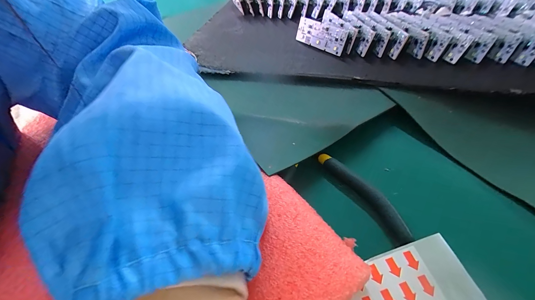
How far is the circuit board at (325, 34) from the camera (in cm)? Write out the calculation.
Edge pixels: (298, 27), (344, 44)
Real size ≈ 5.5 cm
Apparent size = √((344 − 298)² + (44 − 27)²) = 49 px
Focal length ≈ 240 px
Depth = focal length × real size ÷ apparent size = 240 × 5.5 ÷ 49 = 26.9 cm
